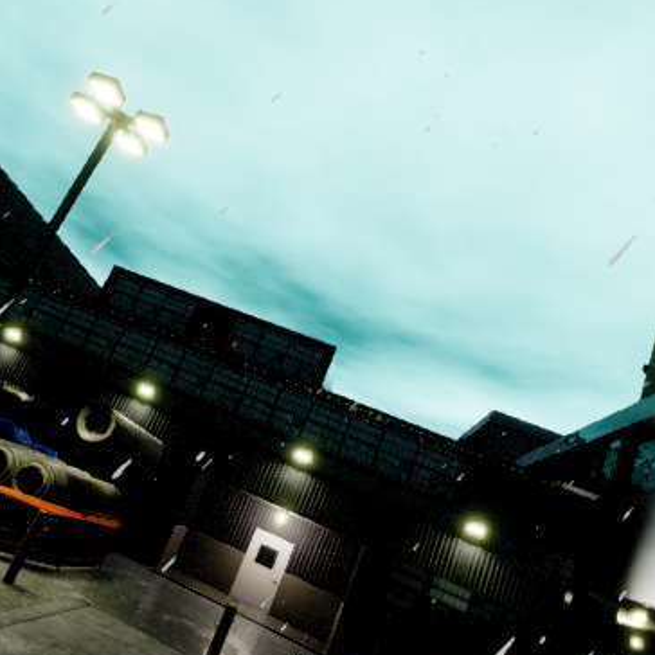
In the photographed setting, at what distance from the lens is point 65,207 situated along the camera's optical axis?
12358 millimetres

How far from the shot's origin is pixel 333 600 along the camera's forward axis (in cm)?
1997

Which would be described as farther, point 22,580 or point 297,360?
point 297,360

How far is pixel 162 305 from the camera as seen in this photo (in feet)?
82.3

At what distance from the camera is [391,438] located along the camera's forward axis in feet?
66.3

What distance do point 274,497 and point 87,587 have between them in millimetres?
8001

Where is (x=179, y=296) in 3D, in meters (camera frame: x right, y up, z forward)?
(-6.76, 1.38, 25.10)

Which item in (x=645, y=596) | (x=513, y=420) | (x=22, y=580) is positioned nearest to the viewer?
(x=22, y=580)

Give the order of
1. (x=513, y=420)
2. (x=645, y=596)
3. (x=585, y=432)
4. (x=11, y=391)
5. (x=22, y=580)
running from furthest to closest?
(x=513, y=420), (x=585, y=432), (x=11, y=391), (x=645, y=596), (x=22, y=580)

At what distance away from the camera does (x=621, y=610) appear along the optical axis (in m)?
21.3

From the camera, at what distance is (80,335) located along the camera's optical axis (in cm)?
2132

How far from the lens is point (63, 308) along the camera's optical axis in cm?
2171

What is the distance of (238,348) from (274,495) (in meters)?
7.35

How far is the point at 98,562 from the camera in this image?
13.9 m

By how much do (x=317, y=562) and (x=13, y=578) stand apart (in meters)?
12.5

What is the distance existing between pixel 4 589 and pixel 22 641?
8.81ft

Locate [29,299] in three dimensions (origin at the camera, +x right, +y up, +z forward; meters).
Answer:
(-12.04, 1.10, 21.82)

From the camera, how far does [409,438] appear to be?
20129 mm

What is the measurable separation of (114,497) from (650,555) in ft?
52.7

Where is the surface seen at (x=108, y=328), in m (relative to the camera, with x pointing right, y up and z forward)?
(-8.57, -0.06, 21.44)

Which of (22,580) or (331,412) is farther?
(331,412)

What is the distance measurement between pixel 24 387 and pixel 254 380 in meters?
8.72
